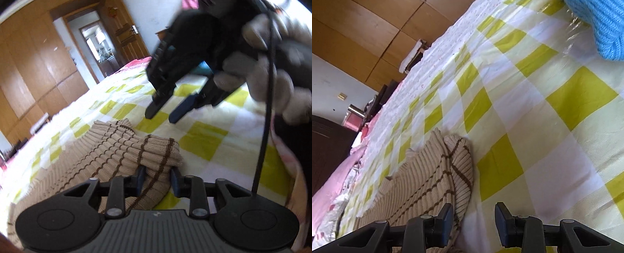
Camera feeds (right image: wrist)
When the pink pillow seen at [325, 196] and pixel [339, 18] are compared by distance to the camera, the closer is the pink pillow seen at [325, 196].
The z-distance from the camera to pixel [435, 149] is 11.6 inches.
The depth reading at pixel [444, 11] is 77.6 inches.
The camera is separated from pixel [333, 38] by 76.1 inches.
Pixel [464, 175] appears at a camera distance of 9.1 inches.
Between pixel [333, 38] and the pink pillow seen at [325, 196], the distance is 75.9 inches.
